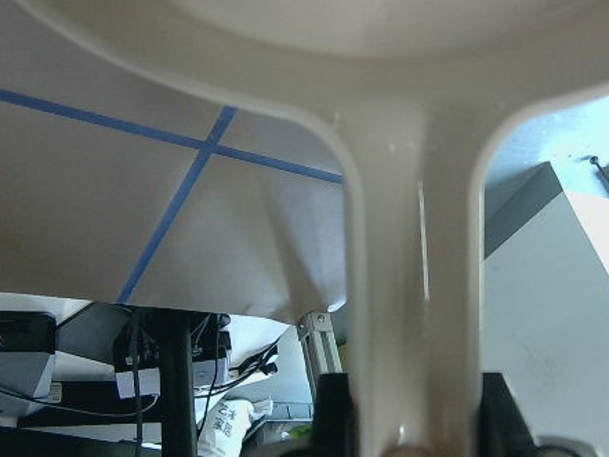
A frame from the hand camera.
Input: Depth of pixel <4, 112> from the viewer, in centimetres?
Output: 46.4 cm
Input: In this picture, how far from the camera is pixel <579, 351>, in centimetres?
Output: 159.2 cm
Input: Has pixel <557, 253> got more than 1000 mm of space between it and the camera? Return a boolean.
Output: true
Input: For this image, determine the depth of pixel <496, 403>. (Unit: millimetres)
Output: 132 mm
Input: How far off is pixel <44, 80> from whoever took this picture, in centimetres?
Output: 44.9 cm
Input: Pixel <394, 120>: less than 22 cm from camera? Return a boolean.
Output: true
